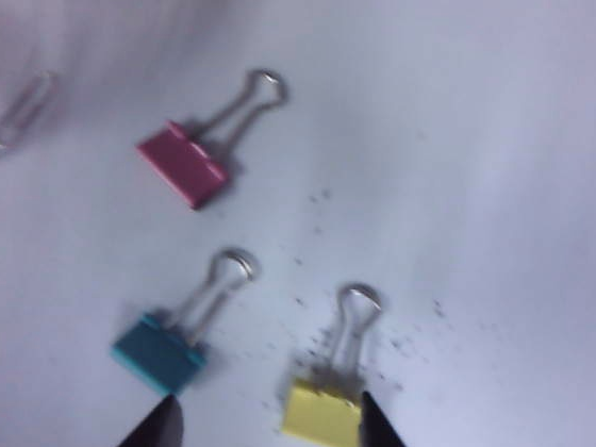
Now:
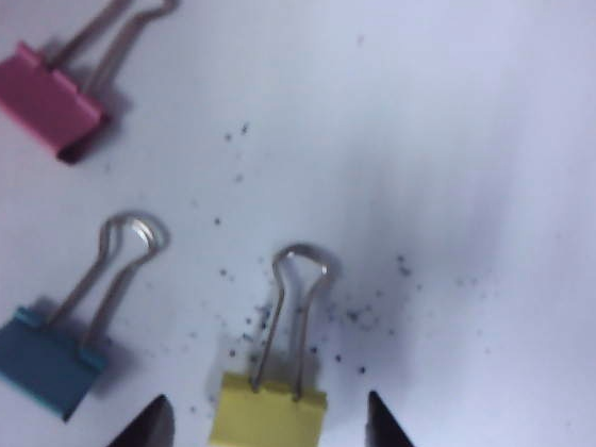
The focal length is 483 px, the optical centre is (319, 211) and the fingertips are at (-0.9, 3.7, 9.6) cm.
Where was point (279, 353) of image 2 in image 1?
[337, 367]
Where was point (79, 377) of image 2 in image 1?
[186, 371]
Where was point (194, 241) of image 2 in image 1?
[279, 274]
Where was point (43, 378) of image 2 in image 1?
[161, 369]
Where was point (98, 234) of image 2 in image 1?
[209, 263]
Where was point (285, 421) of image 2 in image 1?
[339, 420]
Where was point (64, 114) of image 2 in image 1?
[197, 174]
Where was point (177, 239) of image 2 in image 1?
[266, 272]
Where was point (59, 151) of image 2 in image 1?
[191, 201]
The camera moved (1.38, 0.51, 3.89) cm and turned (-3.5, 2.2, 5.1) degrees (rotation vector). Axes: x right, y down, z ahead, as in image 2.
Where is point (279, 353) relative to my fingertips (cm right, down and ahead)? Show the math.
In image 1: (337, 367)
Lens distortion: small
Corrected for the turn = (337, 367) rotated by (3.5, -2.2, -5.1) degrees = (331, 334)
Parallax in x = 331 - 279 = 52 px
Pixels from centre = 331 - 319 = 12 px
Depth = (focal length * move right - pixels from centre * move ahead) / parallax = (483 * 1.38 - 12 * 3.89) / 52 = (666.54 - 46.68) / 52 = 619.86 / 52 = 11.9 cm
Right of the camera = (x - centre x) * depth / focal length = (279 - 319) * 11.9 / 483 = -1.0 cm
Down from the camera = (y - centre y) * depth / focal length = (353 - 211) * 11.9 / 483 = 3.5 cm
Offset = (right, down, depth) - fingertips = (-1.0, 3.5, 11.9) - (-0.9, 3.7, 9.6) = (-0.1, -0.2, 2.3) cm
Between the fingers? no
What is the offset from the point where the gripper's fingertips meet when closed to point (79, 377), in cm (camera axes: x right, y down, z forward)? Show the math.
In image 1: (186, 371)
Lens distortion: small
Corrected for the turn = (186, 371) rotated by (3.5, -2.2, -5.1) degrees = (182, 352)
Parallax in x = 182 - 79 = 103 px
Pixels from centre = 182 - 319 = -137 px
Depth = (focal length * move right - pixels from centre * move ahead) / parallax = (483 * 1.38 - (-137) * 3.89) / 103 = (666.54 - (-532.93)) / 103 = 1199.47 / 103 = 11.6 cm
Right of the camera = (x - centre x) * depth / focal length = (79 - 319) * 11.6 / 483 = -5.8 cm
Down from the camera = (y - centre y) * depth / focal length = (377 - 211) * 11.6 / 483 = 4.0 cm
Offset = (right, down, depth) - fingertips = (-5.8, 4.0, 11.6) - (-0.9, 3.7, 9.6) = (-4.9, 0.3, 2.0) cm
Between the fingers? no
